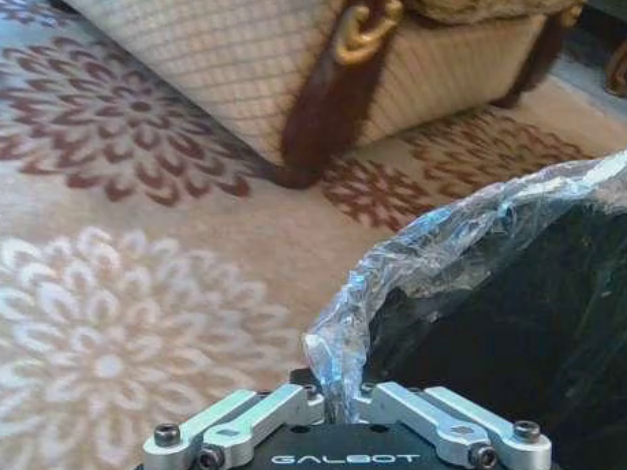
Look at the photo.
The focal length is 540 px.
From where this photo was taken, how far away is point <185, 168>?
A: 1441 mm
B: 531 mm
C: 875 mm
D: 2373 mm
C: 875 mm
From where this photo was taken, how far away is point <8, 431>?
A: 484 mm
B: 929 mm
A: 484 mm
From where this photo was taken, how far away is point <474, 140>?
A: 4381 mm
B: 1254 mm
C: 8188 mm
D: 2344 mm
B: 1254 mm
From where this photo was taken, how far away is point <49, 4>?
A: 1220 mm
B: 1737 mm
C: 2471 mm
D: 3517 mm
A: 1220 mm
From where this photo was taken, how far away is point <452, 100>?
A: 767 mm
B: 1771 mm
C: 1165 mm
C: 1165 mm
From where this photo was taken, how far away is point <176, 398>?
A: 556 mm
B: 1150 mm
A: 556 mm
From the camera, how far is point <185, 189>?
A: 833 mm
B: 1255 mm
A: 833 mm
